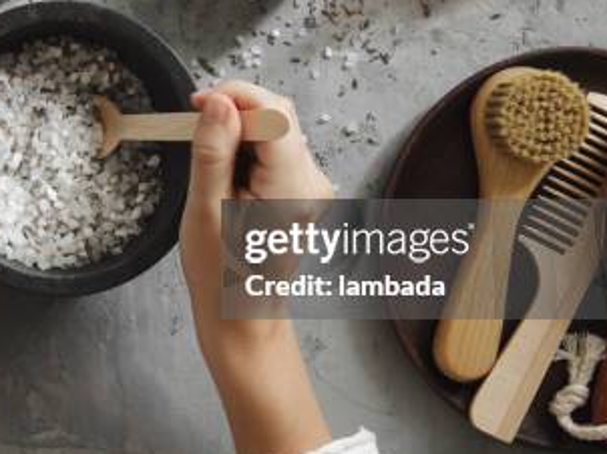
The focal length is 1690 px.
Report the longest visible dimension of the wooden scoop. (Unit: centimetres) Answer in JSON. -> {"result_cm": 8.5}
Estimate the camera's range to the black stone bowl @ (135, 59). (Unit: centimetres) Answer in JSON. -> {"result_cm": 80.7}
